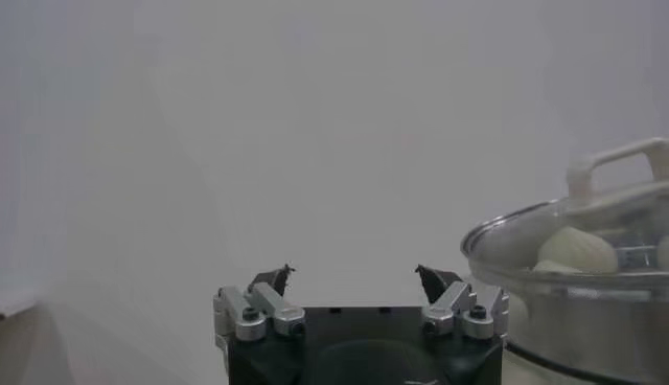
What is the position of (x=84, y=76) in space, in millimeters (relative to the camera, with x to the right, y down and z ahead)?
(-414, -192, 558)

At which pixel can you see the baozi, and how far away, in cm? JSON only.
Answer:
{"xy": [577, 251], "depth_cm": 36.1}

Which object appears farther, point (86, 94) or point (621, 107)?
point (621, 107)

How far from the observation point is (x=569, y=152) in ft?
2.052

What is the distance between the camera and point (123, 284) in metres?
0.584

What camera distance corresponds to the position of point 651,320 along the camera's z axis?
0.640 feet

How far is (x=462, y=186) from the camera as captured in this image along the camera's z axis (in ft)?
2.024

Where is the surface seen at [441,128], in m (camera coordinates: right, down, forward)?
(0.187, -0.116, 0.609)

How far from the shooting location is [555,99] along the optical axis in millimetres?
620

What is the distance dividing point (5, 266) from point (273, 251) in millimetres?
442

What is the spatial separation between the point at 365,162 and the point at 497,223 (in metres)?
0.259

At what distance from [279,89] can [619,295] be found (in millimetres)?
522

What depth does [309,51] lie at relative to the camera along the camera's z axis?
0.585 metres

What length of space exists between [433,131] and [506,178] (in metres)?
0.160

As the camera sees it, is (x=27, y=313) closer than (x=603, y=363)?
No

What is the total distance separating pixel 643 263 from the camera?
0.366 m

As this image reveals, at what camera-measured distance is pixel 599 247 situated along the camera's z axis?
14.25 inches

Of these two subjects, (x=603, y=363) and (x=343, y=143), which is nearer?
(x=603, y=363)
